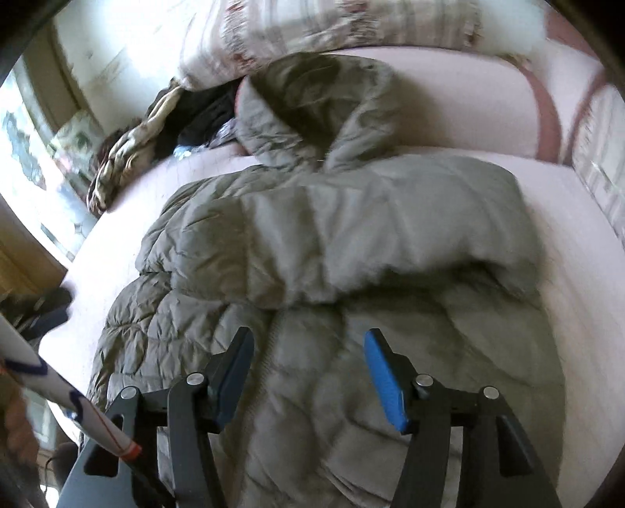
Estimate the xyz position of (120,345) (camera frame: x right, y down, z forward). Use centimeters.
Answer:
(-23.0, 9.2, 21.4)

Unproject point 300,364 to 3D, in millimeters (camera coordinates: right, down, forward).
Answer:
(-7, 72, 175)

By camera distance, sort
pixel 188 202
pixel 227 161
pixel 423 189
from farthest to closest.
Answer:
1. pixel 227 161
2. pixel 188 202
3. pixel 423 189

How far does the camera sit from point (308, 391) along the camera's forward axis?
0.158m

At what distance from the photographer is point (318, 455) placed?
12.7 cm

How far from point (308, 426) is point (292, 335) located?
0.251ft

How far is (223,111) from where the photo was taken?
53.1 cm

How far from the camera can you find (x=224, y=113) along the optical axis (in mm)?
532

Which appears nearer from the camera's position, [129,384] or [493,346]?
[493,346]

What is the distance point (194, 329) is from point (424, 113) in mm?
517

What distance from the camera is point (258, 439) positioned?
0.144m

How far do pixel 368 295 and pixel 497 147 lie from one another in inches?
18.51

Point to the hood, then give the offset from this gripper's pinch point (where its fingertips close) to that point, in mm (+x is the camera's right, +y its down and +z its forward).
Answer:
[312, 102], offset (5, -332, 219)

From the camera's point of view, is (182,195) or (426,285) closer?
(426,285)

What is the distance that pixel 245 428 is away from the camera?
0.500 feet

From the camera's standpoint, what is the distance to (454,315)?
0.551 ft

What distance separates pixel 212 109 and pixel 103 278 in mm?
533

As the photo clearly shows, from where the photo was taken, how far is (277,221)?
0.208m
